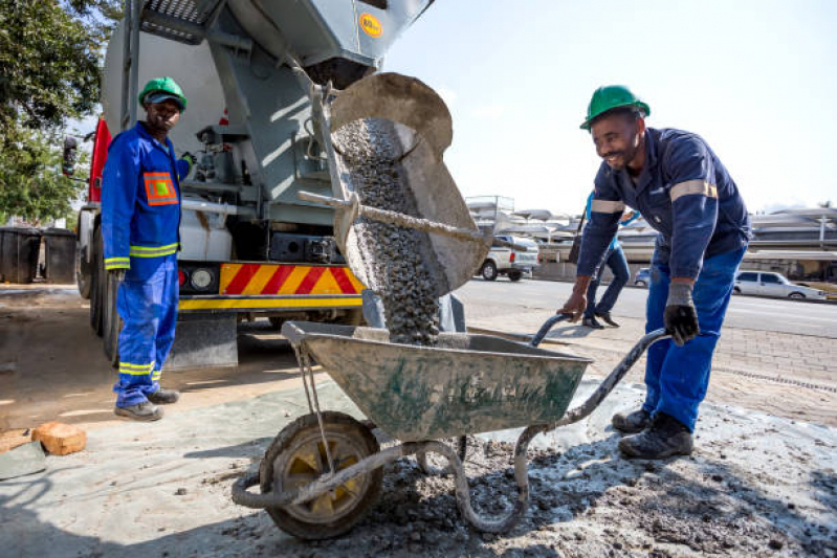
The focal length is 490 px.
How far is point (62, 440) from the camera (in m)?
2.486
